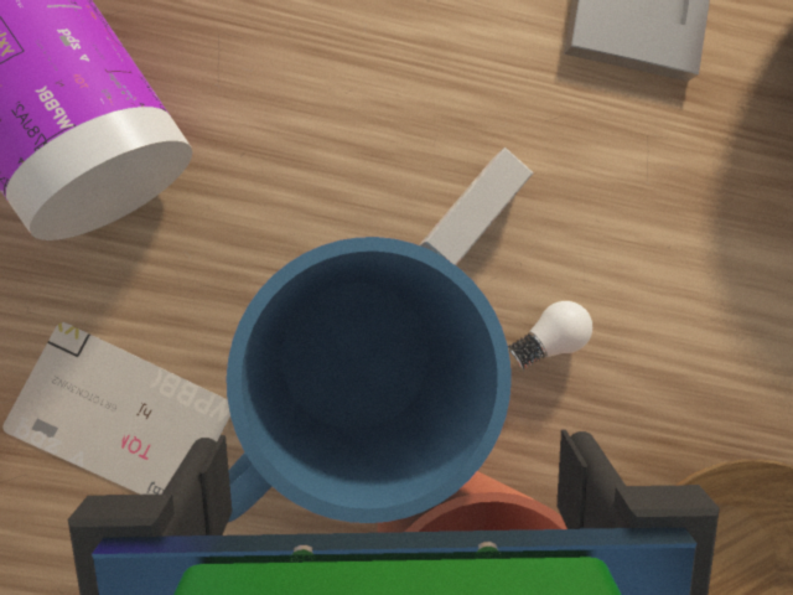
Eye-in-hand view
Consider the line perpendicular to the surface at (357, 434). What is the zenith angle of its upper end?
About 83 deg.

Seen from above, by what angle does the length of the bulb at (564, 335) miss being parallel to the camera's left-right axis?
About 31 deg.

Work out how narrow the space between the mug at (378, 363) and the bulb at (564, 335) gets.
About 30 mm.

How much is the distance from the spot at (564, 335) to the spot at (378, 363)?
About 85 mm.

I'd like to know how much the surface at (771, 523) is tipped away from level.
About 36 deg.

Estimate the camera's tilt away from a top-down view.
About 7 deg.

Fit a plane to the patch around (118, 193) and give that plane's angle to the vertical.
About 0 deg.

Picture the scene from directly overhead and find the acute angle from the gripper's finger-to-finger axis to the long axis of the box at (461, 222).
About 49 deg.

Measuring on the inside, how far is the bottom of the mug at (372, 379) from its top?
About 102 mm.

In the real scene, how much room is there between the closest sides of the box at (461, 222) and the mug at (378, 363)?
About 18 mm.

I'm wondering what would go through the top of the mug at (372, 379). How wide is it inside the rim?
About 77 mm.

